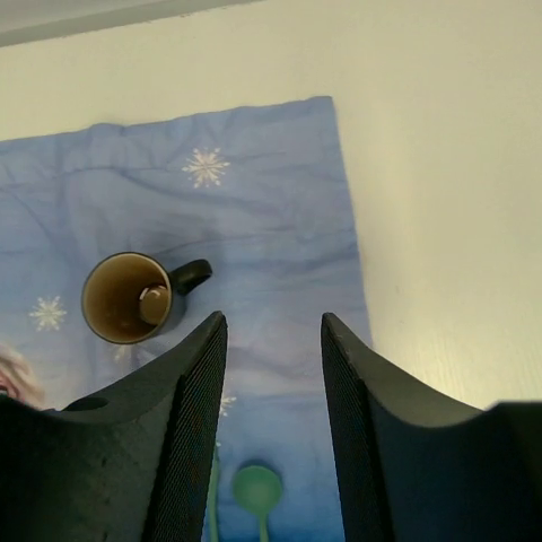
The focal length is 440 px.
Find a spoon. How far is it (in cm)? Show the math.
Location: (256, 484)
Opposite edges: (238, 503), (277, 503)
Size in pixels = 277 − 238 = 39 px
Actual size ≈ 3.2 cm
Distance = focal length × actual size / size in pixels = 440 × 3.2 / 39 = 36.1 cm
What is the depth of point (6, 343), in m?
0.404
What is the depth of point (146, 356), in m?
0.389
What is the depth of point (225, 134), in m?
0.420
